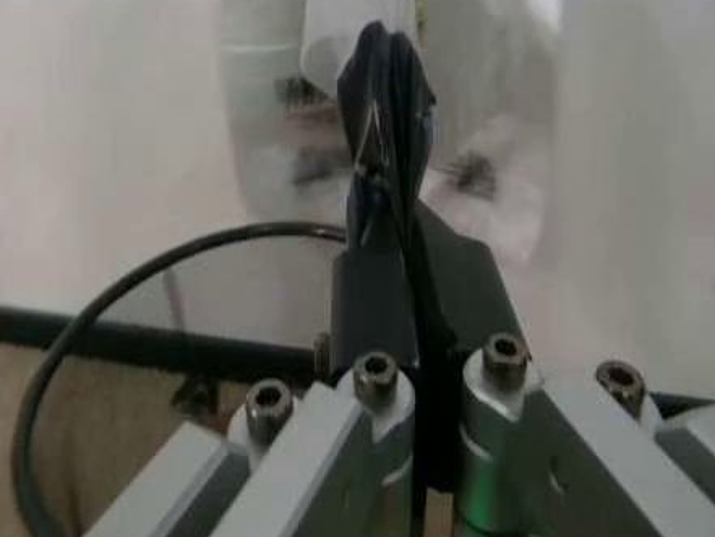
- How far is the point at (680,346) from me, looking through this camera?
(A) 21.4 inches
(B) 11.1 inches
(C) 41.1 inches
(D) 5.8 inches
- (A) 21.4 inches
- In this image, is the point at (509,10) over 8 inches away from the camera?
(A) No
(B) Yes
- (B) Yes
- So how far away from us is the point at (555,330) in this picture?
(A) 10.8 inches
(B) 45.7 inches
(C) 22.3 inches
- (C) 22.3 inches
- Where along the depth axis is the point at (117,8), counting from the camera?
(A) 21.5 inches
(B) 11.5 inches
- (A) 21.5 inches
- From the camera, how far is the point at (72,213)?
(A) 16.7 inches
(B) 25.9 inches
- (B) 25.9 inches
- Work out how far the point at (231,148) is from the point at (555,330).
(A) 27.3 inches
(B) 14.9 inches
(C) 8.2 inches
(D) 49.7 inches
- (B) 14.9 inches
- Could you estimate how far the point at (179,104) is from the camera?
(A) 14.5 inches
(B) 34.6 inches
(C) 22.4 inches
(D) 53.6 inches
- (C) 22.4 inches
